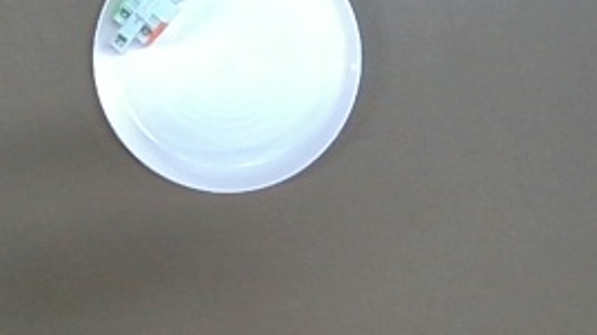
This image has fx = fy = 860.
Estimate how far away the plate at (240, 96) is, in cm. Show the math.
Real size ≈ 18.4 cm
Edge pixels: (94, 58), (360, 58)
Apparent size = 360 - 94 = 266 px
Depth = focal length × real size / apparent size = 860 × 18.4 / 266 = 59.5 cm
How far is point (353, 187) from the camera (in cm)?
61.8
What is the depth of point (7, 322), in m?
0.64
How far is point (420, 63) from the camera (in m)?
0.60
